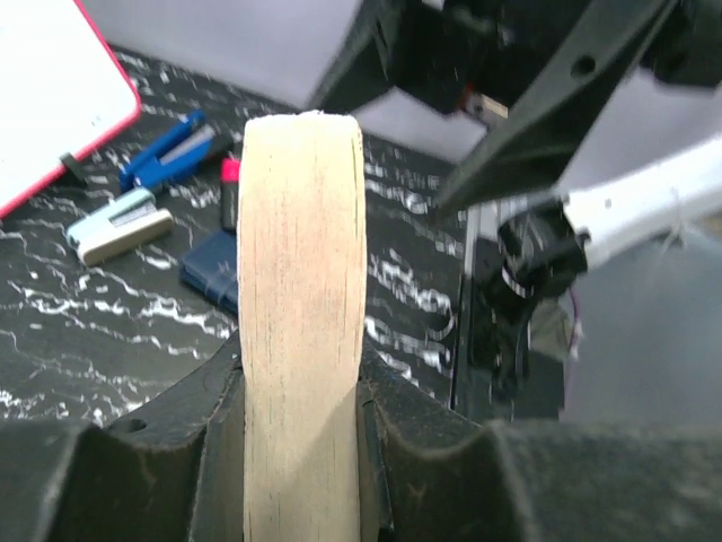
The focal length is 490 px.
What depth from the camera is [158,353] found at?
0.449 m

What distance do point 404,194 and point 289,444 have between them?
61.5 cm

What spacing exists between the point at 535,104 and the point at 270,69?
612 mm

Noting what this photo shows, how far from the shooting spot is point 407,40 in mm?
260

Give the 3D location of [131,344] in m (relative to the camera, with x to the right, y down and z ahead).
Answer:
(-0.220, 0.071, 0.446)

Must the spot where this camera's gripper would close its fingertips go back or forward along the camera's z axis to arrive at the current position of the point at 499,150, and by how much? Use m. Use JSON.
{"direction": "forward", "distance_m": 0.056}

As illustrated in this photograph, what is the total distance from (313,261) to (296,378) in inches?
0.92

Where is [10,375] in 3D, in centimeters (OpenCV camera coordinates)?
(-30.8, 9.2, 39.5)

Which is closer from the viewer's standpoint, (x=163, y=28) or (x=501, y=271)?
(x=501, y=271)

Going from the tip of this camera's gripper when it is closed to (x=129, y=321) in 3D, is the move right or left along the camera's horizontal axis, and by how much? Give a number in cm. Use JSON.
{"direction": "left", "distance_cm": 21.1}

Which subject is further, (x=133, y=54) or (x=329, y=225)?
(x=133, y=54)

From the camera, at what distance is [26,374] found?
1.313 feet

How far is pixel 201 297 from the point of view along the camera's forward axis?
499 mm

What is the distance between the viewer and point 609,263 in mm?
730

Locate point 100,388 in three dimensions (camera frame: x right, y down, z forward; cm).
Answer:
(-23.4, 10.6, 41.4)

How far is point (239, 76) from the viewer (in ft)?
2.423

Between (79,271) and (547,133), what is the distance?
1.489 ft

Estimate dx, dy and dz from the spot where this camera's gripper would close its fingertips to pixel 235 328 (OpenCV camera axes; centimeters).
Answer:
(-11.1, 3.9, 34.2)

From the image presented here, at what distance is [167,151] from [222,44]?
23.9 cm

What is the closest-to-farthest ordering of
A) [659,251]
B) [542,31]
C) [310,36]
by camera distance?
1. [542,31]
2. [310,36]
3. [659,251]

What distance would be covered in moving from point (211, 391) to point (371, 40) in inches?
7.87

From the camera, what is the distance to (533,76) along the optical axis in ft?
0.814

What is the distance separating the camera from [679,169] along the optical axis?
47.3 cm

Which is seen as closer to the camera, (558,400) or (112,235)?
(112,235)

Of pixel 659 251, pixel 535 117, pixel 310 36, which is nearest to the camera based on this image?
pixel 535 117

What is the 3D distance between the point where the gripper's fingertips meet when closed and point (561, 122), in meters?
0.142

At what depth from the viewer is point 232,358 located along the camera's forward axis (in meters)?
0.106
